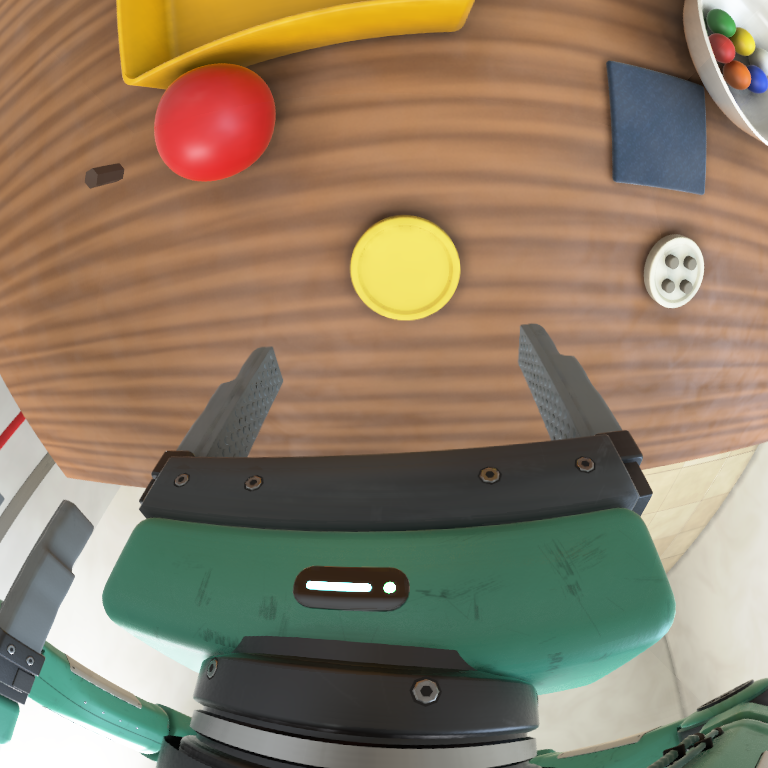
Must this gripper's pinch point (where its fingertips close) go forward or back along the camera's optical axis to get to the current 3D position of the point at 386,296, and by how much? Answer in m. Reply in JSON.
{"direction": "forward", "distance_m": 0.089}

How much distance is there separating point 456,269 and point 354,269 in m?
0.069

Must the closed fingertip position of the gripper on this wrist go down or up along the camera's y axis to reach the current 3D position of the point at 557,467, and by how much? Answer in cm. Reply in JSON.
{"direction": "down", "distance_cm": 3.1}

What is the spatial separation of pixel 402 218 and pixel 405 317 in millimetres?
71

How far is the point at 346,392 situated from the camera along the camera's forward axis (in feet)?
1.030

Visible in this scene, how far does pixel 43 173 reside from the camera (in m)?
0.197

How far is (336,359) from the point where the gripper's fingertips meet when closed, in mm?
139

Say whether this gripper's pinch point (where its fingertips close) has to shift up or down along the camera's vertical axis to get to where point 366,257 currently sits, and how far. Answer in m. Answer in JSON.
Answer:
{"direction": "up", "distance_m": 0.071}

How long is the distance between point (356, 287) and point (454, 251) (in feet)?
0.233

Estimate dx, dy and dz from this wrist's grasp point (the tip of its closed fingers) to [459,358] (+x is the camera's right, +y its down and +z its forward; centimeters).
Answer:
(5.5, -0.6, 12.4)

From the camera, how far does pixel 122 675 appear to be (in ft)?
3.808

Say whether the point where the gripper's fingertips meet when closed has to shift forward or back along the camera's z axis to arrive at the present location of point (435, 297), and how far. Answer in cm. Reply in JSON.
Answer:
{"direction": "forward", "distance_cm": 8.7}

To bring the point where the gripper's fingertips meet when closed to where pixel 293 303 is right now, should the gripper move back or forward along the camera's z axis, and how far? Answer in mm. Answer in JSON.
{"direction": "forward", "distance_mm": 106}

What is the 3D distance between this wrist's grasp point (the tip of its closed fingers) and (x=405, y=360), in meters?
0.129

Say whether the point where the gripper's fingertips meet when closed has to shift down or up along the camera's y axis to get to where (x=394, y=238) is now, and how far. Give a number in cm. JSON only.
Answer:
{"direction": "up", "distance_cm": 8.1}

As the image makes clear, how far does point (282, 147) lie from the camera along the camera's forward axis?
0.204m

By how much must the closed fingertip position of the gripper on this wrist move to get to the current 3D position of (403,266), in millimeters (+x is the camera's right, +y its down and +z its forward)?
(8, -65, 76)

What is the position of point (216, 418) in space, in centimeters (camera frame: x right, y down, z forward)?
(-5.9, 1.2, 12.1)

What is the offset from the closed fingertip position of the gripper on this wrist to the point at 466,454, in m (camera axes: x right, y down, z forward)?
(0.012, 0.029, -0.088)

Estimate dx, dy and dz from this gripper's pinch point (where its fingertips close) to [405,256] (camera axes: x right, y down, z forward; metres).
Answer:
(0.009, -0.071, 0.072)
